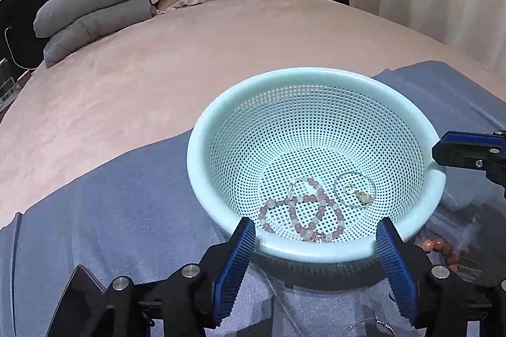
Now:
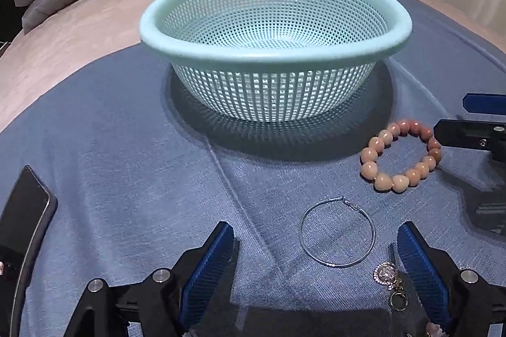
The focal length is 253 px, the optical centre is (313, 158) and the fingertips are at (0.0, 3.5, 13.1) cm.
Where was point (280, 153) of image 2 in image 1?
[326, 285]
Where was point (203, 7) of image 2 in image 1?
[241, 121]
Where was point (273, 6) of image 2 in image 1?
[303, 111]
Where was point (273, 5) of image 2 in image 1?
[303, 110]
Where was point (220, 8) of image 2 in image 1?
[255, 118]
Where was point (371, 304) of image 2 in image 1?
out of view
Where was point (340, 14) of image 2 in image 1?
[366, 119]
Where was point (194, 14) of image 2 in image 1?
[234, 130]
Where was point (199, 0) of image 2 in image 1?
[237, 114]
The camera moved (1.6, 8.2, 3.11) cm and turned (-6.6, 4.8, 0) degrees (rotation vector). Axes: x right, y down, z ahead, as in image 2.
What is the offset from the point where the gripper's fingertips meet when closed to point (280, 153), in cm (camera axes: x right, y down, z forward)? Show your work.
Same point in image 1: (326, 285)
Lens distortion: too large to triangulate
Depth ≈ 16.5 cm
Right of the camera = (x - centre x) · depth / focal length = (280 - 313) · 16.5 / 253 = -2.2 cm
Down from the camera = (y - centre y) · depth / focal length = (153 - 158) · 16.5 / 253 = -0.3 cm
From the fingertips = (right, down, depth) - fingertips = (-2.2, -0.3, 16.5) - (0.0, 3.5, 13.1) = (-2.2, -3.8, 3.4) cm
Would the fingertips close on that exact spot? no
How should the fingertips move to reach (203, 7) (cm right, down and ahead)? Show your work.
Same point in image 1: (241, 121)
Lens distortion: too large to triangulate
Depth ≈ 19.5 cm
Right of the camera ≈ -10.6 cm
Down from the camera ≈ -14.5 cm
From the fingertips = (right, down, depth) - fingertips = (-10.6, -14.5, 19.5) - (0.0, 3.5, 13.1) = (-10.6, -18.0, 6.4) cm
Would the fingertips close on that exact spot? no
